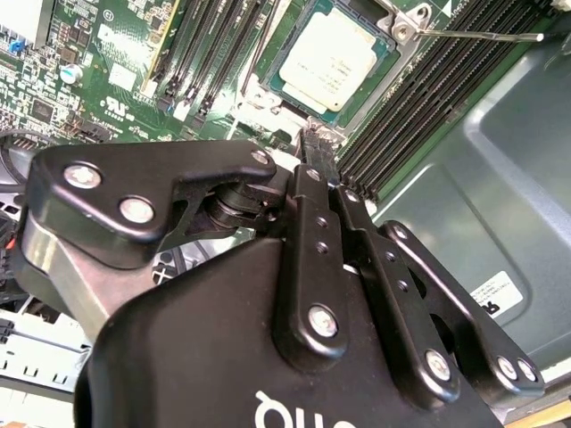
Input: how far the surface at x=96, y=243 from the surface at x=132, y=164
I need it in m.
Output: 0.022 m
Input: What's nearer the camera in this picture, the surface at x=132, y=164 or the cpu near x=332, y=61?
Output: the surface at x=132, y=164
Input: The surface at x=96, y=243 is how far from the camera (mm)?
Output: 70 mm
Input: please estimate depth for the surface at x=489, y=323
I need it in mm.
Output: 104 mm
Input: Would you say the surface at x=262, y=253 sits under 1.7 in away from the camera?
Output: nope
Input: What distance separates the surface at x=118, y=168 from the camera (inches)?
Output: 3.1 in
